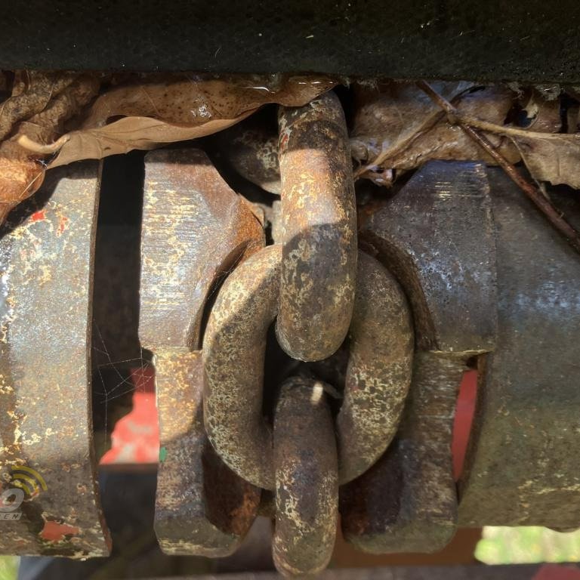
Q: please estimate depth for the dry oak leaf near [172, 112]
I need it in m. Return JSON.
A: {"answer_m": 0.191}
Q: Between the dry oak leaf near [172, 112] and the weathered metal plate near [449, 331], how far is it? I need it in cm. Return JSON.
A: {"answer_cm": 8.1}
